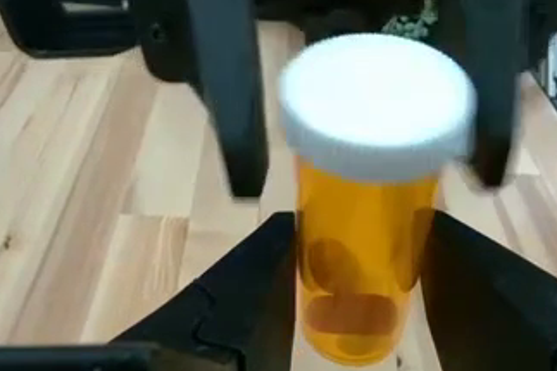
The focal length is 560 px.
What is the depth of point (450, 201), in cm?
40.9
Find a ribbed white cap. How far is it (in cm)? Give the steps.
Pixel: (378, 97)
Opposite edges: (283, 108), (475, 108)
Apparent size = 475 - 283 = 192 px
Real size ≈ 2.6 cm
Distance = focal length × real size / apparent size = 560 × 2.6 / 192 = 7.6 cm
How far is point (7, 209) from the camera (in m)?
0.350
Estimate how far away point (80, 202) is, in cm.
36.2
